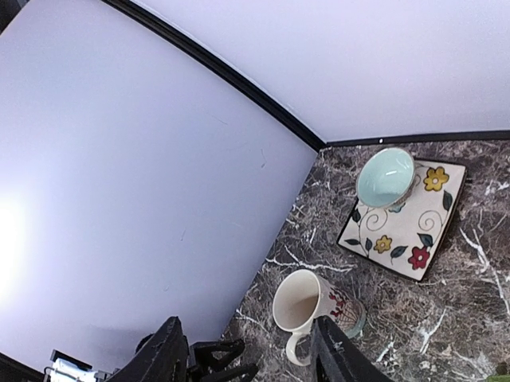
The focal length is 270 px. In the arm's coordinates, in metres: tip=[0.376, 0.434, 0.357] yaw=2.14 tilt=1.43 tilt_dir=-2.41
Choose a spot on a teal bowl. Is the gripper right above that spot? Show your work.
Teal bowl: at (386, 177)
Where the gripper would land: (453, 368)
Error right in the image ≈ 0.040 m (as if seen from straight overhead; perspective puts the point's pixel left of the landing spot)
Error up in the image ≈ 0.332 m
Image right, in the arm's axes = (cos(yaw), sin(yaw)) = (cos(2.14), sin(2.14)) = (-0.539, 0.842)
Image up, in the arm's axes = (-sin(yaw), cos(yaw)) = (-0.842, -0.539)
Move = error right × image right + error up × image up = 0.040 × (-0.539, 0.842) + 0.332 × (-0.842, -0.539) = (-0.301, -0.145) m
Target = tip + move = (0.376, 0.434) + (-0.301, -0.145) = (0.075, 0.289) m
Length of the move = √((-0.301)² + (-0.145)²) = 0.334 m
Lined up (within 0.02 m)? 0.334 ≥ 0.02, so no
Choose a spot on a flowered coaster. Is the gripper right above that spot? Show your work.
Flowered coaster: at (399, 238)
Where the gripper would land: (453, 368)
Error right in the image ≈ -0.001 m
Error up in the image ≈ 0.231 m
Image right, in the arm's axes = (cos(yaw), sin(yaw)) = (cos(2.14), sin(2.14)) = (-0.539, 0.842)
Image up, in the arm's axes = (-sin(yaw), cos(yaw)) = (-0.842, -0.539)
Move = error right × image right + error up × image up = -0.001 × (-0.539, 0.842) + 0.231 × (-0.842, -0.539) = (-0.194, -0.125) m
Target = tip + move = (0.376, 0.434) + (-0.194, -0.125) = (0.182, 0.309) m
Length of the move = √((-0.194)² + (-0.125)²) = 0.231 m
Lined up (within 0.02 m)? 0.231 ≥ 0.02, so no
